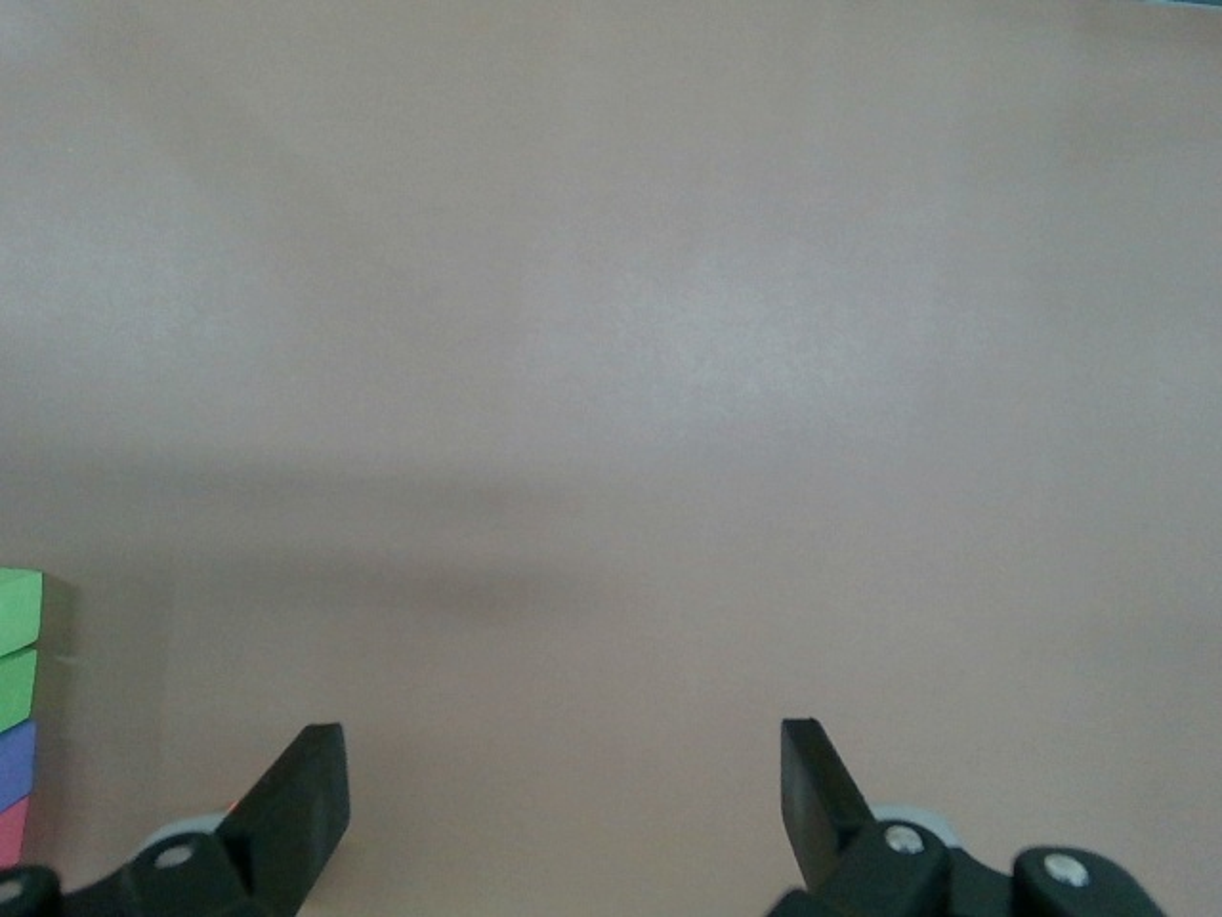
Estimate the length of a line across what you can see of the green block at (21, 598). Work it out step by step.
Real span ≈ 6.5 cm
Edges: (21, 570), (21, 646)
Span in pixels = 646 - 570 = 76 px
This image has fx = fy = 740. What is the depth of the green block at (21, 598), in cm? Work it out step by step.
Distance from the camera = focal length × real span / span in pixels = 740 × 6.5 / 76 = 63.3 cm
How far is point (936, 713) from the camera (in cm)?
63.9
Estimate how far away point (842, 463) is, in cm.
61.7
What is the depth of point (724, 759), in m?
0.642
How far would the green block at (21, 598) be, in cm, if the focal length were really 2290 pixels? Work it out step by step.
Distance from the camera = focal length × real span / span in pixels = 2290 × 6.5 / 76 = 195.9 cm
